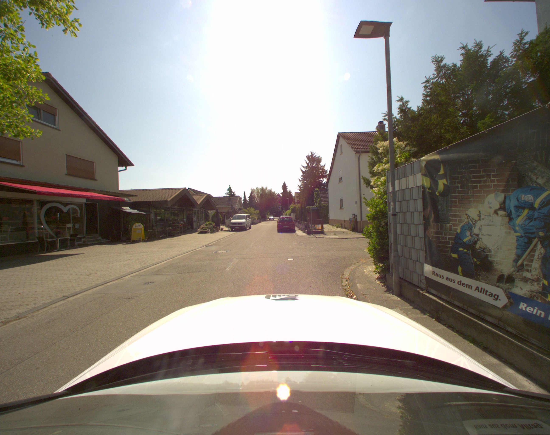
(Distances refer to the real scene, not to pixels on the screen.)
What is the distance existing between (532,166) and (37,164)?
18.1m

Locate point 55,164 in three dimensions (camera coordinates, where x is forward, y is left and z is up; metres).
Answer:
(12.07, 13.12, 3.00)

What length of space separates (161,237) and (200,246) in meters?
7.73

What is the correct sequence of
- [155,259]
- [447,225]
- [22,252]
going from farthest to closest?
[22,252] > [155,259] > [447,225]

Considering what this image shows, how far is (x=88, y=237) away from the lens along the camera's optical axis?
14.3 metres

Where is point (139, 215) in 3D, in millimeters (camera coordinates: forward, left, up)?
(16637, 11256, 106)

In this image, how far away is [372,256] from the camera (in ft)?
16.4

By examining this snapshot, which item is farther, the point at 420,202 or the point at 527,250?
the point at 420,202

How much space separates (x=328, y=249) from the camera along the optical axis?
8.98 metres

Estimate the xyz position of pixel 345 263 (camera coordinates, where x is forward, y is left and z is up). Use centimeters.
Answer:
(645, -209, -146)

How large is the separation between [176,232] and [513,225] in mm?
22899

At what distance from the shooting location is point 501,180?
6.74 ft

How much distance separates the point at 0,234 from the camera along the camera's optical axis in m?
10.5

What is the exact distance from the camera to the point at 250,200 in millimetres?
62001

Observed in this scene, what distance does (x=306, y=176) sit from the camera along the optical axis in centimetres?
5566

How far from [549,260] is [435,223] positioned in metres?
1.21

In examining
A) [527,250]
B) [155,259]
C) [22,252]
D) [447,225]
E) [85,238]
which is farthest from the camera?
[85,238]

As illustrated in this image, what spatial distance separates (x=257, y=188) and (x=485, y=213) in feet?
233

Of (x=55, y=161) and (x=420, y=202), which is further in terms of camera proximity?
(x=55, y=161)

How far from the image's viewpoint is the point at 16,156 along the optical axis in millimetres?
10340

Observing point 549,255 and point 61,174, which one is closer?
point 549,255

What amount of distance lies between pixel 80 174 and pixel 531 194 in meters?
19.5

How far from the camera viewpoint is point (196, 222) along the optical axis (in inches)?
1060
